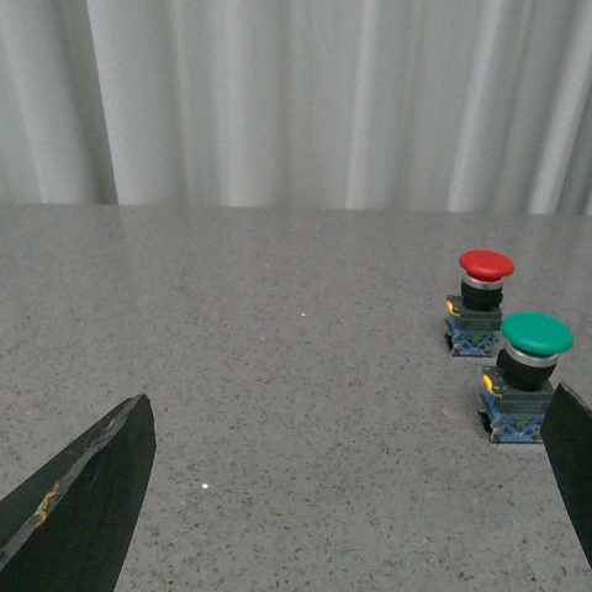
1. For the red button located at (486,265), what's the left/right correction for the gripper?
Right 12.5 cm
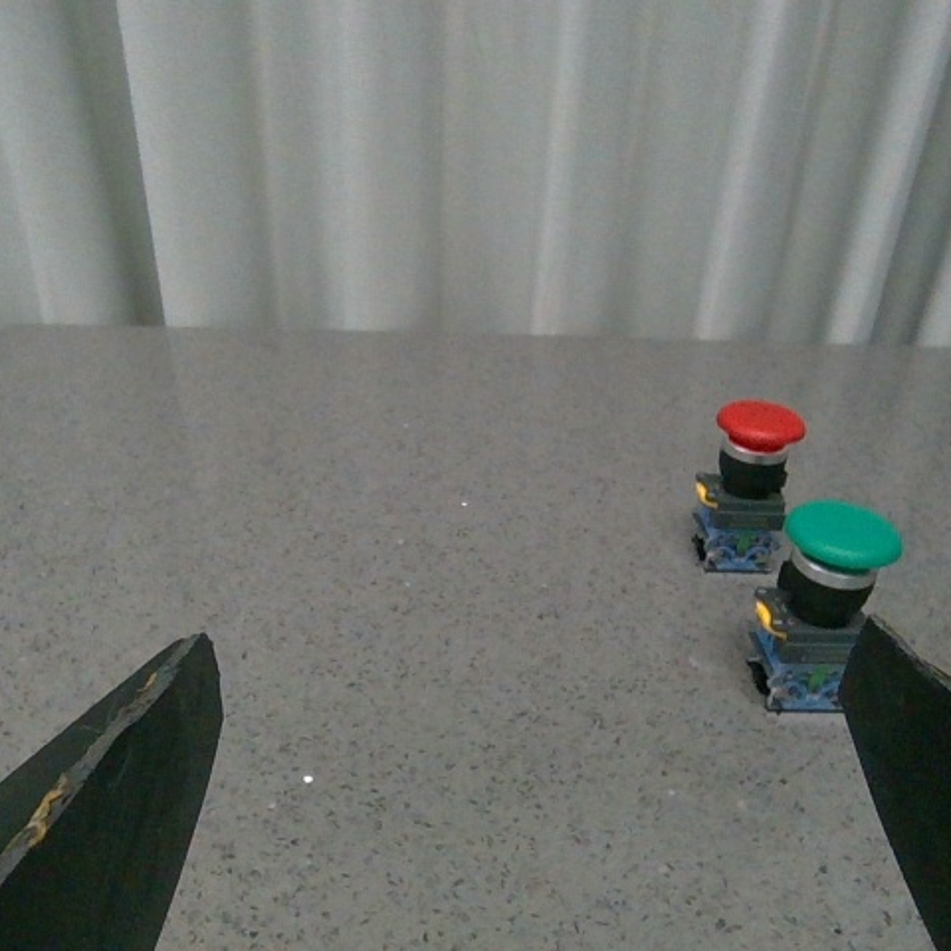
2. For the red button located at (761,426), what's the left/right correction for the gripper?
Right 12.8 cm
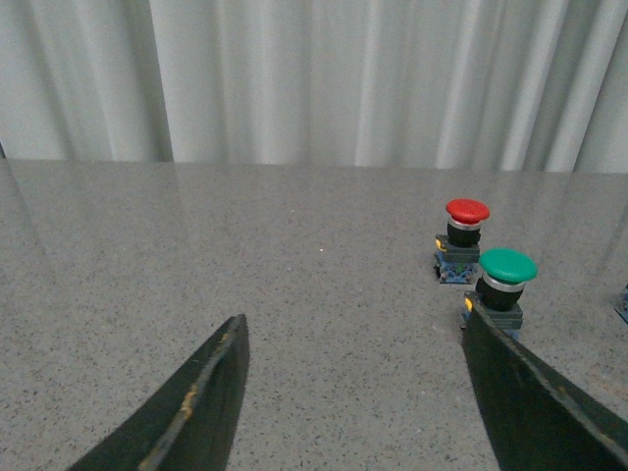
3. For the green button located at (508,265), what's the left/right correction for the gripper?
Right 12.7 cm
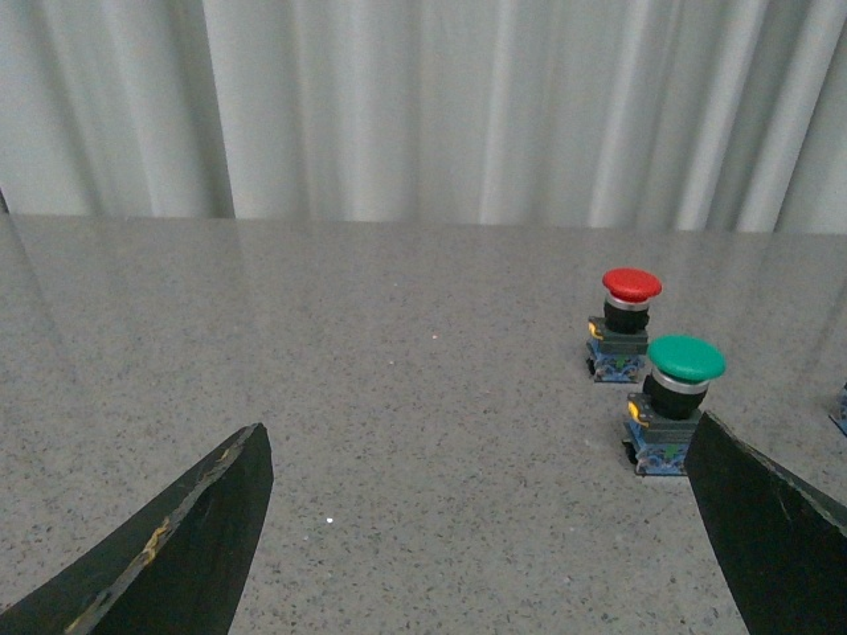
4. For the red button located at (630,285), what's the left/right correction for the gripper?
Right 12.7 cm
